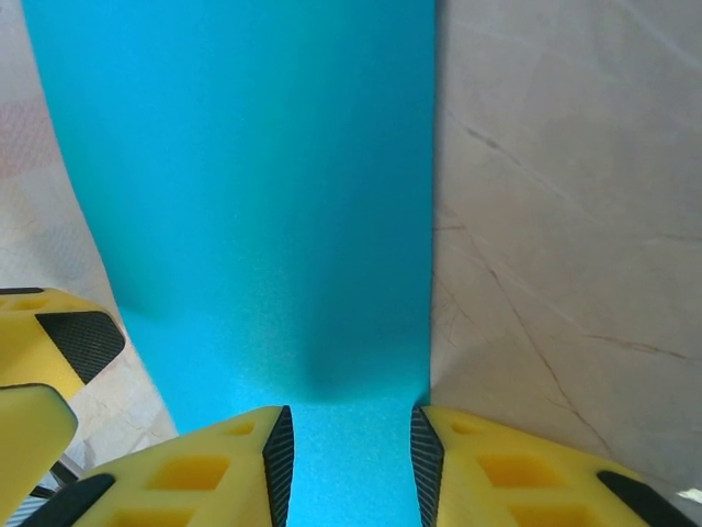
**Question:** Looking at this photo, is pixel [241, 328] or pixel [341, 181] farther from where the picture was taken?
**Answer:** pixel [241, 328]

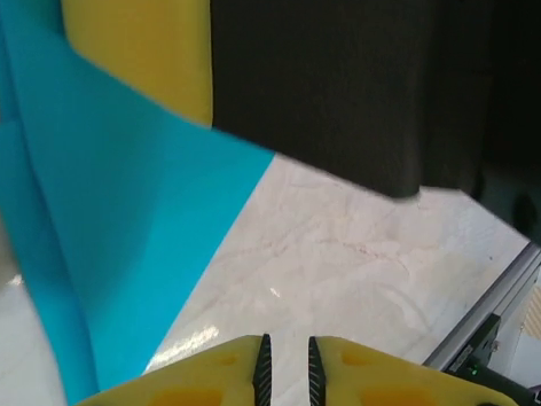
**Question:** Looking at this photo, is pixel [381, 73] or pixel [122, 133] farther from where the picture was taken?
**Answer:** pixel [122, 133]

